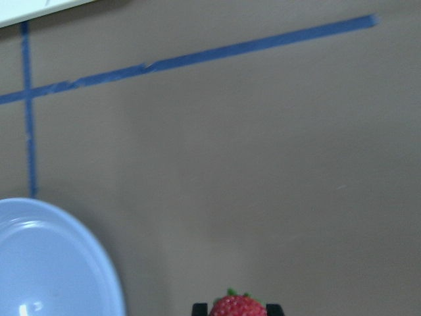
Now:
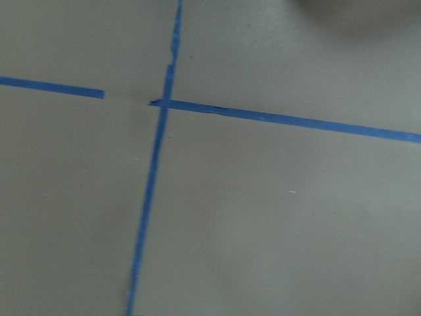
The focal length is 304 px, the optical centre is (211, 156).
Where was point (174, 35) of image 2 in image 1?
out of view
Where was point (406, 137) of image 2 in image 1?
out of view
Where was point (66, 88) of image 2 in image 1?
[314, 28]
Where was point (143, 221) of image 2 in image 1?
out of view
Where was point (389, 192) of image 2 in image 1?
out of view
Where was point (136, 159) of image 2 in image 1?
out of view
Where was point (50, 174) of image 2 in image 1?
[327, 153]
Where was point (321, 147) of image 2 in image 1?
out of view
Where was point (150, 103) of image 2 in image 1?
out of view
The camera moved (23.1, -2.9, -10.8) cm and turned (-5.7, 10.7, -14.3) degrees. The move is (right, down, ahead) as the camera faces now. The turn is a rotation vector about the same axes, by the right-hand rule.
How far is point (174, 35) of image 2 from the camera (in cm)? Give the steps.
Same point in image 1: out of view, so can't triangulate
Depth: about 34.9 cm
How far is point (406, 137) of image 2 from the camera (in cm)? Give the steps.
Same point in image 1: out of view, so can't triangulate
Depth: about 33.6 cm
